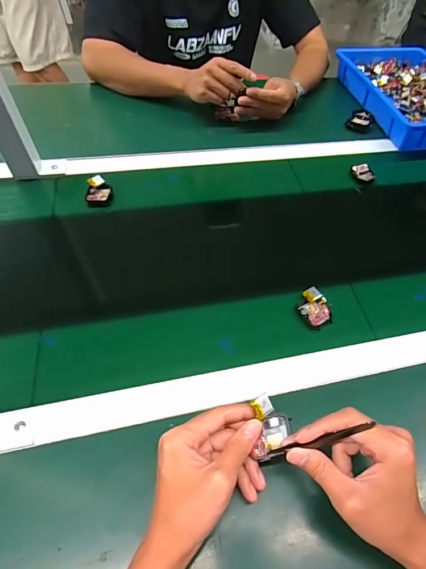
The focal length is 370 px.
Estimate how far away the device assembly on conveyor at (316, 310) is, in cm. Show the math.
Endpoints: (304, 290), (323, 325)
Physical span ≈ 5.3 cm
Span in pixels = √((323 − 304)² + (325 − 290)²) = 40 px
Distance = focal length × physical span / span in pixels = 370 × 5.3 / 40 = 49.0 cm
